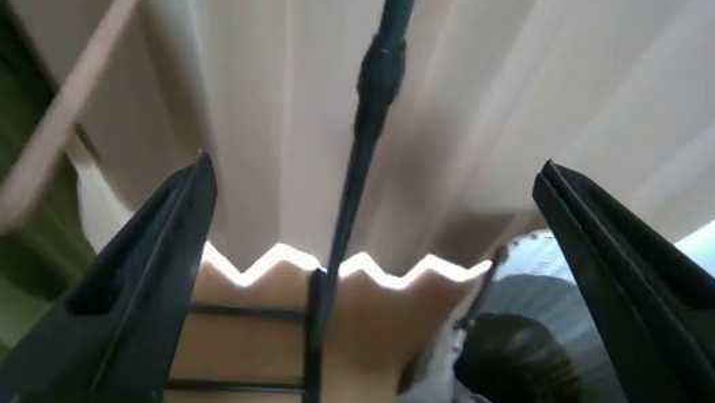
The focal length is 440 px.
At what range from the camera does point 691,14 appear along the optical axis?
542 mm

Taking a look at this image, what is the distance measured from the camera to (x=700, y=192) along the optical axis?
2.685 feet

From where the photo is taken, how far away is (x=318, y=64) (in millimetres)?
565

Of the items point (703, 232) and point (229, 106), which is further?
point (703, 232)

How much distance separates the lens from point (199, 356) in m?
0.91

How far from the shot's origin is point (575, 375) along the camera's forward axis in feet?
2.90

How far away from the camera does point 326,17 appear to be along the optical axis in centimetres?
50.5

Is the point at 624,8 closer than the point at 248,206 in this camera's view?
Yes

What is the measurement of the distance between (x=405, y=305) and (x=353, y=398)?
0.24 meters

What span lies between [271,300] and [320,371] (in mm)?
186

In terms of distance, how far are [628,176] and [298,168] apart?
57.9 cm

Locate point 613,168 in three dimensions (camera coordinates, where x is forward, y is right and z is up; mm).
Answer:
(777, 441, 57)

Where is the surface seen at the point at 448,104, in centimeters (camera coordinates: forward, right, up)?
(67.8, 13.7, 14.7)

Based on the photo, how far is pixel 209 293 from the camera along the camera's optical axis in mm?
986

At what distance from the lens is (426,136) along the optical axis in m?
0.74

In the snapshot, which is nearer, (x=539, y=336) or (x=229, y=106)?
(x=229, y=106)

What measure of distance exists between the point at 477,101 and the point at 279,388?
2.213ft

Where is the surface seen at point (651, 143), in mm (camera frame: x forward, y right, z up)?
(721, 470, 93)

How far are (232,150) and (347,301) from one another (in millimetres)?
510

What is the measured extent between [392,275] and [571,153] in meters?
0.52

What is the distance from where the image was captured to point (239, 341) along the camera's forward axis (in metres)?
0.93
